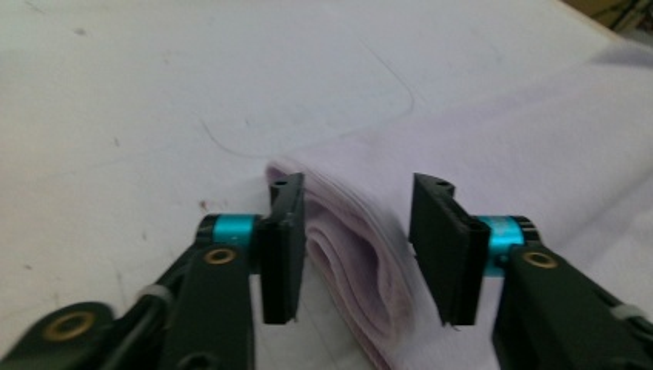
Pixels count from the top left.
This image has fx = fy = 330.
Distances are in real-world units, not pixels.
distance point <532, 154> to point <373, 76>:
0.117 m.
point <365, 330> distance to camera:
0.102 m.
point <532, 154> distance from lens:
0.198 m.
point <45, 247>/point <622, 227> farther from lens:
Point <622, 227>.
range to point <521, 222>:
0.081 m.
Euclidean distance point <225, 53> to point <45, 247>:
0.155 m.
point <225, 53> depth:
0.224 m.
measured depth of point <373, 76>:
0.243 m.
